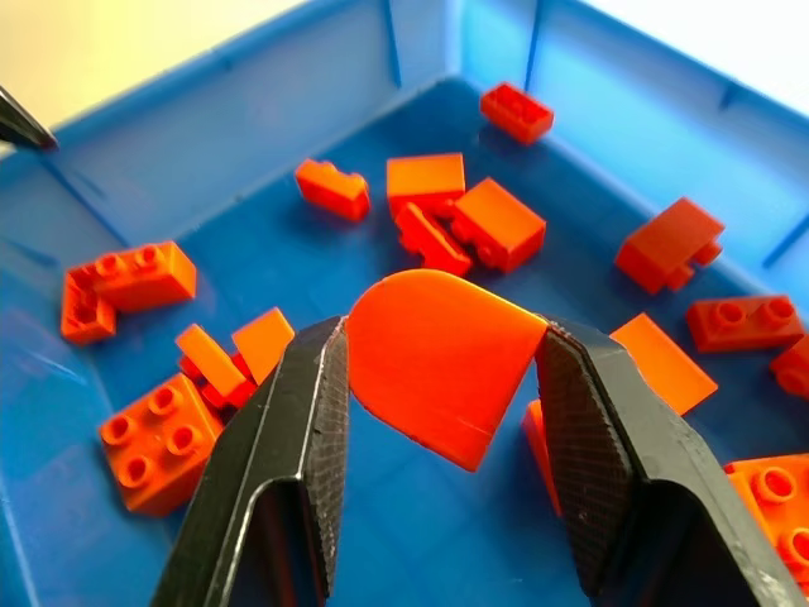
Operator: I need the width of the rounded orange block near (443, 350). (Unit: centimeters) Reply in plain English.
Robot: Something like 3.6 centimeters.
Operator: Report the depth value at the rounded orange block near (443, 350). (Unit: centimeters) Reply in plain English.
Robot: 9.7 centimeters, roughly.
